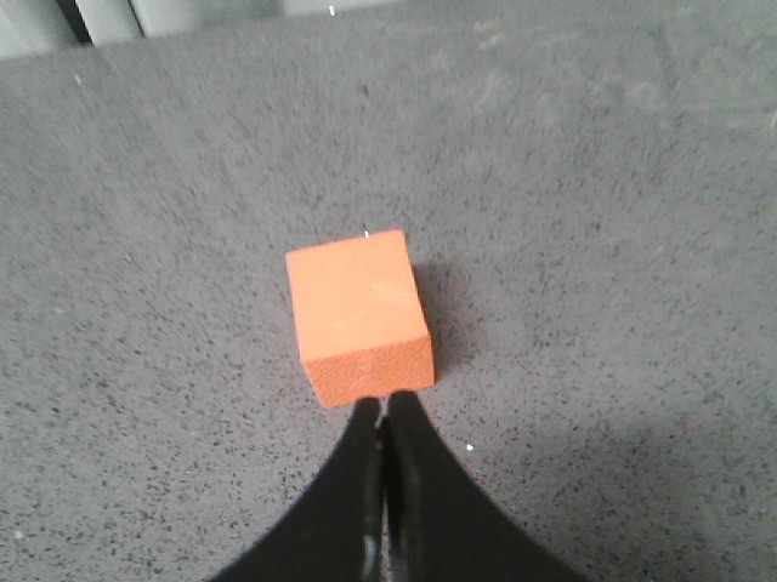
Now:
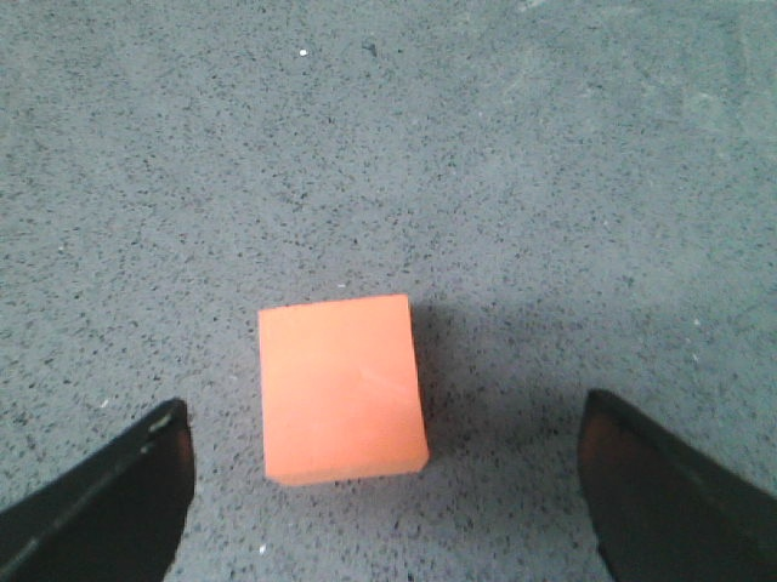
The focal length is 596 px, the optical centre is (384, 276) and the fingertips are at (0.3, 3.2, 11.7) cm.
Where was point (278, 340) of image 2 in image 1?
[303, 270]
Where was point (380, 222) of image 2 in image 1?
[383, 209]
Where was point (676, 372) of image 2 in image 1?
[647, 288]
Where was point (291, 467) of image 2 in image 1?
[321, 354]
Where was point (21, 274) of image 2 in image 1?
[97, 280]
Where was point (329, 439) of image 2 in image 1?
[349, 332]
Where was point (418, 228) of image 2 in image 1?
[414, 210]
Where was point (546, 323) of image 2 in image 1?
[530, 264]
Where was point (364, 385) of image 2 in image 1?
[373, 293]
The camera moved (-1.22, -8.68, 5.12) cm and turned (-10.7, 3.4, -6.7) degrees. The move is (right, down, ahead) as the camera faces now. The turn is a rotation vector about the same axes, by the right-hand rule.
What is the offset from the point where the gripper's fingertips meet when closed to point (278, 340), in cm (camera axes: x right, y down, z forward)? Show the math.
Match in image 1: (303, 270)
Lens distortion: small
Corrected for the turn = (303, 270) rotated by (10.7, -3.4, 6.7) degrees = (272, 145)
Parallax in y = 145 - 340 = -195 px
Pixels from centre = 145 - 276 = -131 px
Depth = (focal length * move down - pixels from centre * move ahead) / parallax = (596 * (-8.68) - (-131) * 5.12) / (-195) = (-5173.28 - (-670.72)) / (-195) = -4502.56 / (-195) = 23.1 cm
Right of the camera = (x - centre x) * depth / focal length = (278 - 384) * 23.1 / 596 = -4.1 cm
Down from the camera = (y - centre y) * depth / focal length = (340 - 276) * 23.1 / 596 = 2.5 cm
From the fingertips = (right, down, depth) - fingertips = (-4.1, 2.5, 23.1) - (0.3, 3.2, 11.7) = (-4.4, -0.7, 11.4) cm
Would the fingertips close on that exact spot? no
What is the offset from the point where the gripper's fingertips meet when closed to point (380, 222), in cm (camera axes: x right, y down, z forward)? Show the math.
Match in image 1: (383, 209)
Lens distortion: small
Corrected for the turn = (383, 209) rotated by (10.7, -3.4, 6.7) degrees = (362, 91)
Parallax in y = 91 - 222 = -131 px
Pixels from centre = 91 - 276 = -185 px
Depth = (focal length * move down - pixels from centre * move ahead) / parallax = (596 * (-8.68) - (-185) * 5.12) / (-131) = (-5173.28 - (-947.2)) / (-131) = -4226.08 / (-131) = 32.3 cm
Right of the camera = (x - centre x) * depth / focal length = (380 - 384) * 32.3 / 596 = -0.2 cm
Down from the camera = (y - centre y) * depth / focal length = (222 - 276) * 32.3 / 596 = -2.9 cm
From the fingertips = (right, down, depth) - fingertips = (-0.2, -2.9, 32.3) - (0.3, 3.2, 11.7) = (-0.5, -6.1, 20.6) cm
Would the fingertips close on that exact spot? no
